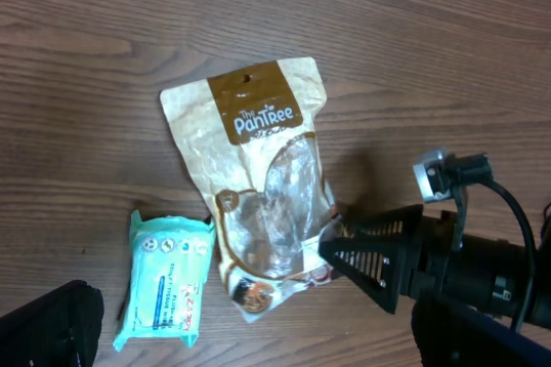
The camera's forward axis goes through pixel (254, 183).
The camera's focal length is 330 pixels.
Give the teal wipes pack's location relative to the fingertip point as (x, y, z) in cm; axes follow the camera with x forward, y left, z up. (19.8, 7.1, -1.6)
